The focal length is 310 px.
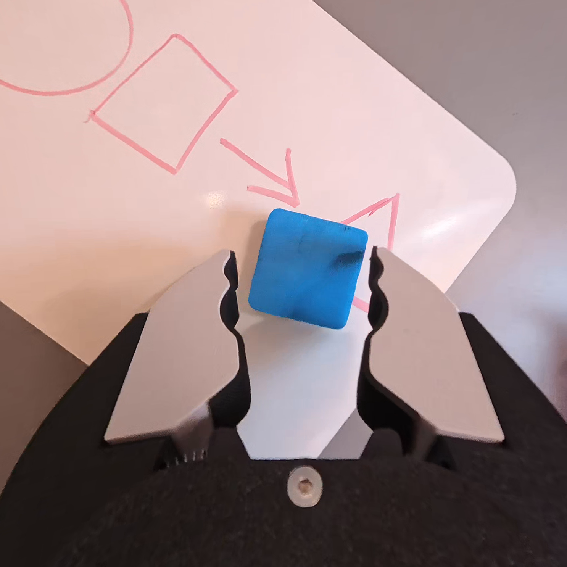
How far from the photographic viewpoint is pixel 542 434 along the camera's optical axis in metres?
0.058

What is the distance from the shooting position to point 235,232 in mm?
169

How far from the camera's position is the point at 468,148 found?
0.531 feet

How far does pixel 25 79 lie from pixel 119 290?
122 mm

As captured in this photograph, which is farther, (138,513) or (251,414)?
(251,414)

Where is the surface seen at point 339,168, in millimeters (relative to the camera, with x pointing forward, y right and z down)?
(165, 31, -64)

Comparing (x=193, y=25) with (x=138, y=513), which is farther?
(x=193, y=25)

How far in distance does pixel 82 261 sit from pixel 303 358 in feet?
0.430

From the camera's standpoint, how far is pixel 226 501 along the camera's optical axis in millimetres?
50

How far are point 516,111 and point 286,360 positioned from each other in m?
0.189

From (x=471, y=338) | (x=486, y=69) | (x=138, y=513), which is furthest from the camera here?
(x=486, y=69)

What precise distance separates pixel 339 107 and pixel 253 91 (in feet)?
0.157

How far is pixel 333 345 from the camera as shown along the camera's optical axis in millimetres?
171

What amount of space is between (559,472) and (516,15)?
0.226 meters

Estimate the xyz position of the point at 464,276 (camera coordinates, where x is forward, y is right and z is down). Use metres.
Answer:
(0.166, 0.102, -0.004)

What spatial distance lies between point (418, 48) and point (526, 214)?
0.363ft

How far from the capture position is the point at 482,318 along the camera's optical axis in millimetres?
167

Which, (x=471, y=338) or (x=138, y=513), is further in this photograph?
(x=471, y=338)

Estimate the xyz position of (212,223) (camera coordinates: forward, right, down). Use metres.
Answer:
(0.170, -0.038, -0.033)

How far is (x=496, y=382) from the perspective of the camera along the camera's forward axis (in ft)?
0.223

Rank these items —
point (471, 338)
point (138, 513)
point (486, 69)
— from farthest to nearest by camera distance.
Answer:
point (486, 69)
point (471, 338)
point (138, 513)

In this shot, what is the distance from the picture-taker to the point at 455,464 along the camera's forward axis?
0.055m

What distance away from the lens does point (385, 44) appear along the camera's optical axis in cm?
16.1
